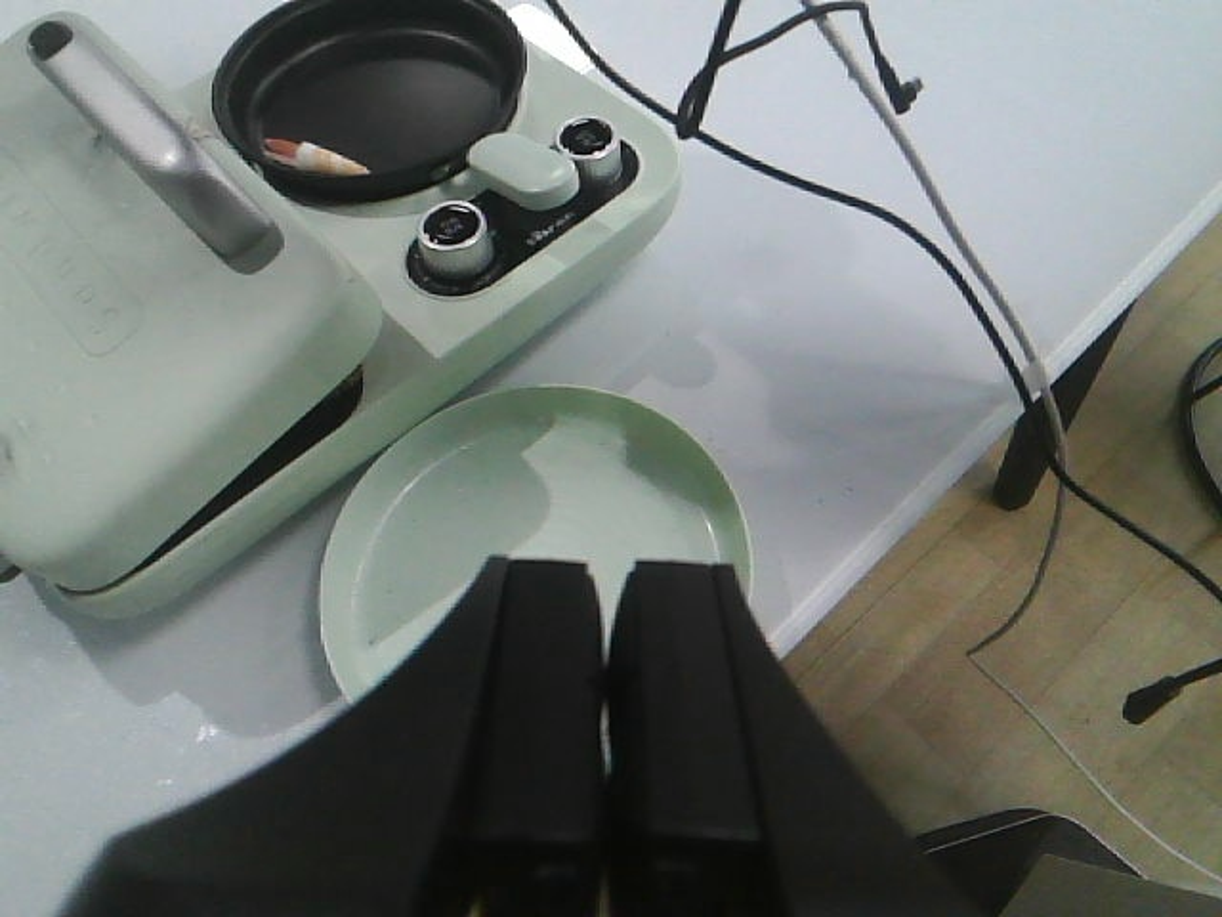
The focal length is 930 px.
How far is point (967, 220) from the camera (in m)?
0.521
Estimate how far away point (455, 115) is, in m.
0.508
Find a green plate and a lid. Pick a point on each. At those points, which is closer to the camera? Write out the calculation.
Green plate: pixel (558, 472), depth ≈ 43.8 cm
Lid: pixel (180, 319), depth ≈ 35.7 cm
Compare the depths: 35.7 < 43.8
Closer to the camera: lid
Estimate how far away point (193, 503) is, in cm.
35.9
